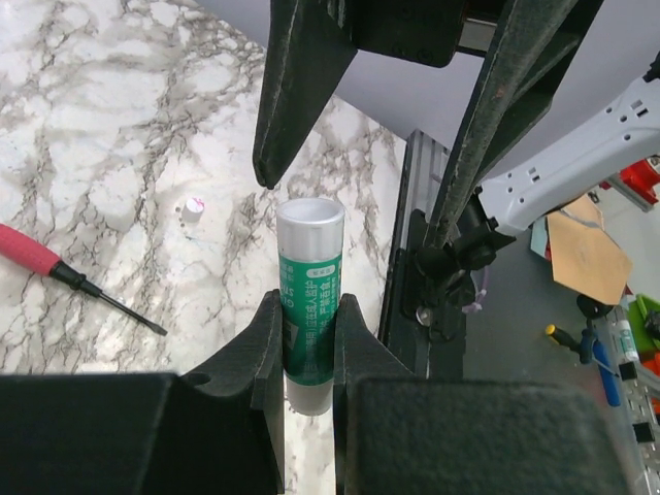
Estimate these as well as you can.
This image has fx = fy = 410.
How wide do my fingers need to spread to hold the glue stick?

17 mm

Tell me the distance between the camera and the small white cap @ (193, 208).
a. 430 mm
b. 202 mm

a. 430 mm

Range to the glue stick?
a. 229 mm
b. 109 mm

b. 109 mm

